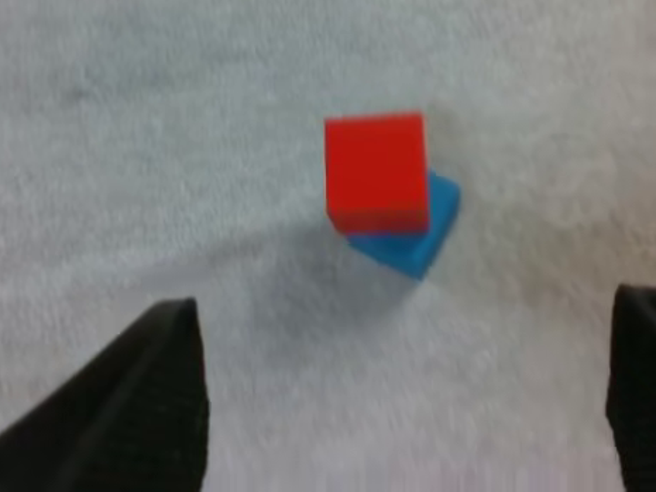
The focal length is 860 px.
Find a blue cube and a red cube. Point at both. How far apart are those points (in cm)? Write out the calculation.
Blue cube: pixel (409, 253), depth ≈ 35.0 cm
Red cube: pixel (375, 152), depth ≈ 32.4 cm
Offset in the image plane ≈ 4.3 cm
Depth offset = 35.0 - 32.4 = 2.6 cm
Straight-line distance = √(offset in the image plane² + depth offset²) = √(4.3² + 2.6²) = 5.0 cm
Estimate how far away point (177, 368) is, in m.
0.105
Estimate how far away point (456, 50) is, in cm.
41.9
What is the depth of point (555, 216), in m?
0.391
